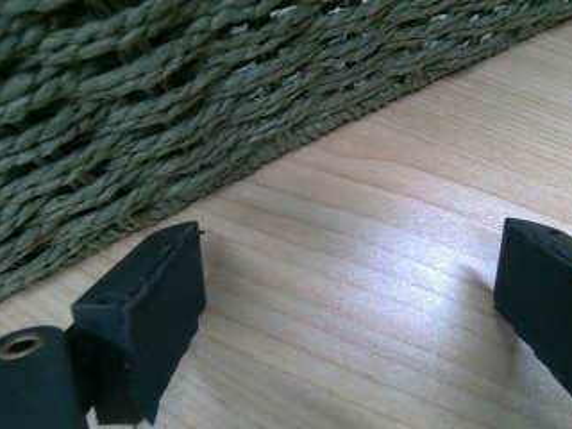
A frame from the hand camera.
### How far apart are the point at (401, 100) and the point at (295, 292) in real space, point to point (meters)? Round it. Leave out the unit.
0.08

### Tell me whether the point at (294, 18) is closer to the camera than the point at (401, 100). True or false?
true

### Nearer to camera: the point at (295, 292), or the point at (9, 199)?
point at (9, 199)

